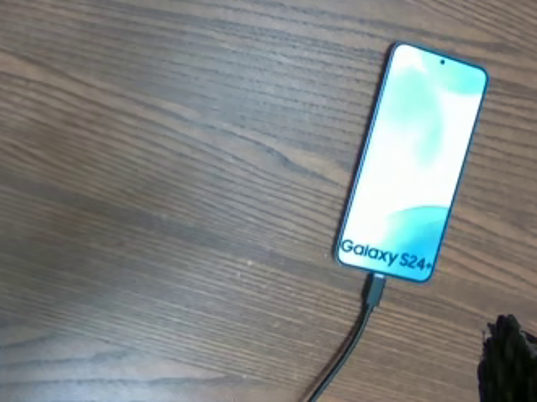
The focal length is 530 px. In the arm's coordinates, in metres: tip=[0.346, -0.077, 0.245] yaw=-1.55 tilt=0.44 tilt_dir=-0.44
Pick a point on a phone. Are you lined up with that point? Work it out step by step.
Phone: pixel (432, 85)
Spot straight below the gripper: (160, 191)
Error right in the image ≈ 0.184 m
Error up in the image ≈ 0.072 m
Image right, in the arm's axes = (cos(yaw), sin(yaw)) = (cos(-1.55), sin(-1.55)) = (0.021, -1.000)
Image up, in the arm's axes = (-sin(yaw), cos(yaw)) = (1.000, 0.021)
Move = error right × image right + error up × image up = 0.184 × (0.021, -1.000) + 0.072 × (1.000, 0.021) = (0.076, -0.182) m
Target = tip + move = (0.346, -0.077) + (0.076, -0.182) = (0.422, -0.259) m
Length of the move = √(0.076² + (-0.182)²) = 0.197 m
Lined up (within 0.02 m)? 0.197 ≥ 0.02, so no
